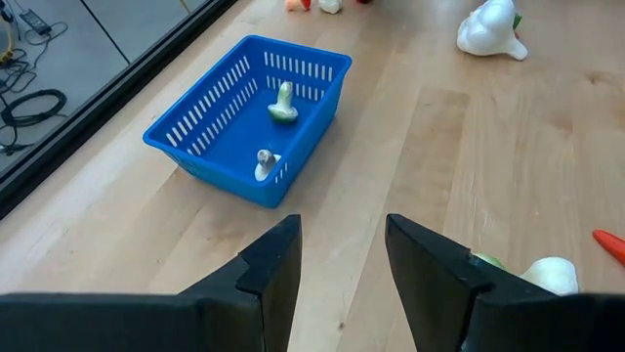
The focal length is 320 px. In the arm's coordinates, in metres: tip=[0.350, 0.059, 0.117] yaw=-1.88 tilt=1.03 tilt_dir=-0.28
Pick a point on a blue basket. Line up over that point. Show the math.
Blue basket: pixel (211, 132)
Spot straight below the gripper: (339, 327)
Error right in the picture ≈ -0.111 m
Error up in the picture ≈ 0.163 m
Picture right, in the arm's axes = (cos(yaw), sin(yaw)) = (cos(-1.88), sin(-1.88)) = (-0.304, -0.953)
Picture up, in the arm's axes = (-sin(yaw), cos(yaw)) = (0.953, -0.304)
Move = error right × picture right + error up × picture up = -0.111 × (-0.304, -0.953) + 0.163 × (0.953, -0.304) = (0.189, 0.056) m
Goal = tip + move = (0.350, 0.059) + (0.189, 0.056) = (0.539, 0.115) m
Length of the move = √(0.189² + 0.056²) = 0.197 m
Lined up already (within 0.02 m)? 0.197 ≥ 0.02, so no
